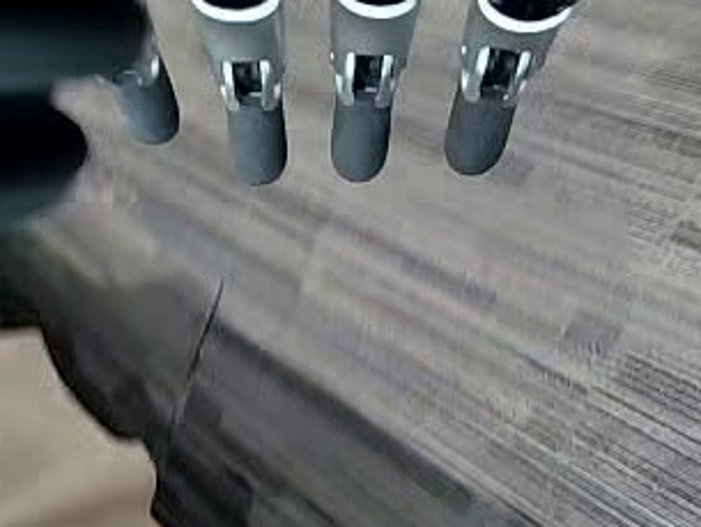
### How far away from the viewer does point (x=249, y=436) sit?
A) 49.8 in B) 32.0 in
B) 32.0 in

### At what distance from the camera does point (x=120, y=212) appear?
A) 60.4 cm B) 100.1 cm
B) 100.1 cm

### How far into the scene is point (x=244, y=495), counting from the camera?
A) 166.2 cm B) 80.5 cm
B) 80.5 cm

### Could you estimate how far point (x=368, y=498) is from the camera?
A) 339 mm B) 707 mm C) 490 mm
B) 707 mm

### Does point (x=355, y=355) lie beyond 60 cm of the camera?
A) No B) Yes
B) Yes

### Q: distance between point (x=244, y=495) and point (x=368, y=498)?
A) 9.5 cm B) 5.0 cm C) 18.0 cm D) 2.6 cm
C) 18.0 cm

